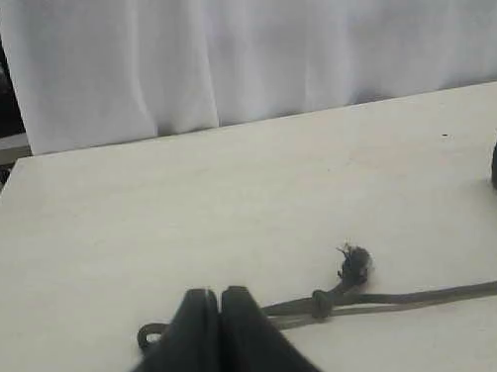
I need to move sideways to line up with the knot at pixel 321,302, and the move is 7.9 cm right.
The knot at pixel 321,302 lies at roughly 36.9 cm from the camera.
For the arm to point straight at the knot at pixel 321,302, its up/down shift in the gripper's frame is 11.9 cm down.
